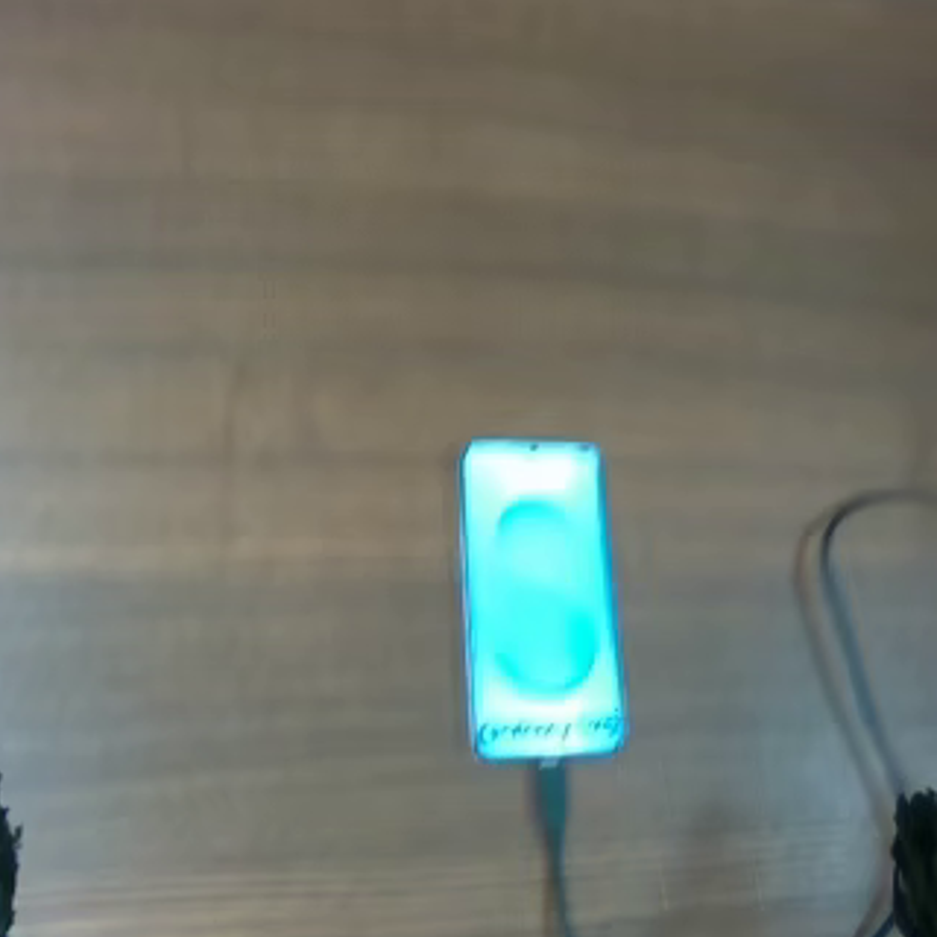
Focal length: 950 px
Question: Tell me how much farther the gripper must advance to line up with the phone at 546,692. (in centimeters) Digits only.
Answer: 27.9

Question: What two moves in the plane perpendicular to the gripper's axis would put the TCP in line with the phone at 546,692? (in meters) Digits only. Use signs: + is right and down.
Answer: [0.033, 0.195]

